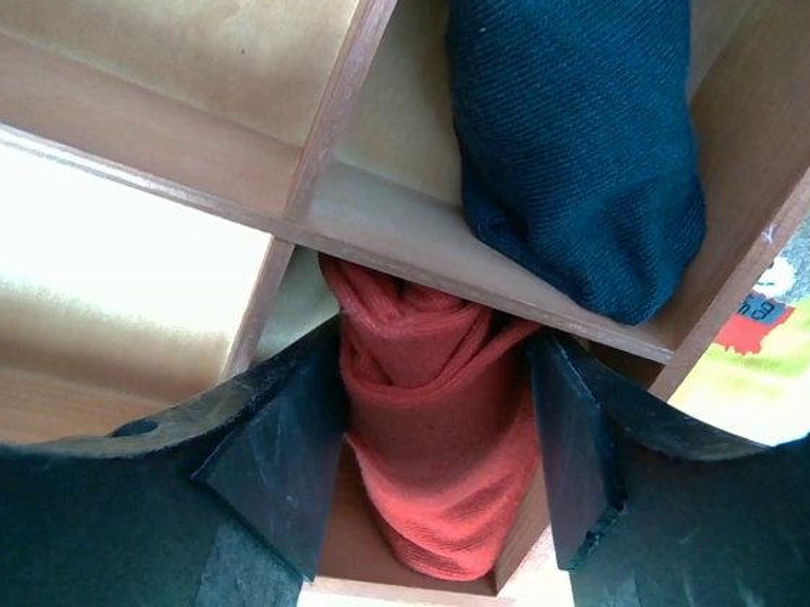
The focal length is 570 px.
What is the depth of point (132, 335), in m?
0.143
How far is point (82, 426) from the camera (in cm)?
13.7
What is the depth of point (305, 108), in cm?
12.6
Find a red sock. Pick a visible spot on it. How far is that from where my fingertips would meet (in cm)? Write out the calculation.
Where the fingertips would meet: pixel (440, 330), depth: about 14.9 cm
Red sock: pixel (441, 435), depth: about 12.4 cm
Ahead = object depth - fingertip depth = 12.4 - 14.9 = -2.5 cm
Right of the fingertips: about 0.1 cm
Down from the fingertips: about 2.0 cm
Distance = sqrt(ahead^2 + right^2 + down^2) = sqrt((-2.5)^2 + 0.1^2 + 2.0^2) = 3.2 cm
